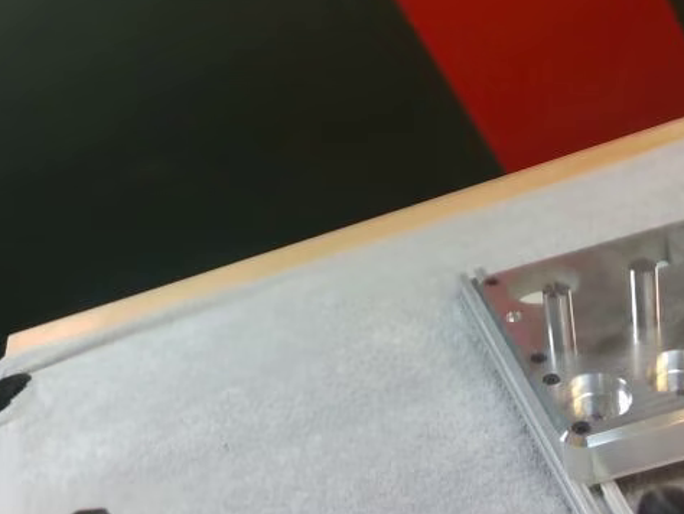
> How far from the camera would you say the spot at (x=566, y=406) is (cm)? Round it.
It's 51 centimetres away.
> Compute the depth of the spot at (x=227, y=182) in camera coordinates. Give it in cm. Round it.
The spot at (x=227, y=182) sits about 114 centimetres away.
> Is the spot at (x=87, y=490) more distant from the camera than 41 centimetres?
yes
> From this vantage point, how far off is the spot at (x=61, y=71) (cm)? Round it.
About 102 centimetres from the camera.
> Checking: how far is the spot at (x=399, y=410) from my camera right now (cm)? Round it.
Depth: 62 centimetres.
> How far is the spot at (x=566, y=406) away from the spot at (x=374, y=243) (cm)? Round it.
roughly 35 centimetres
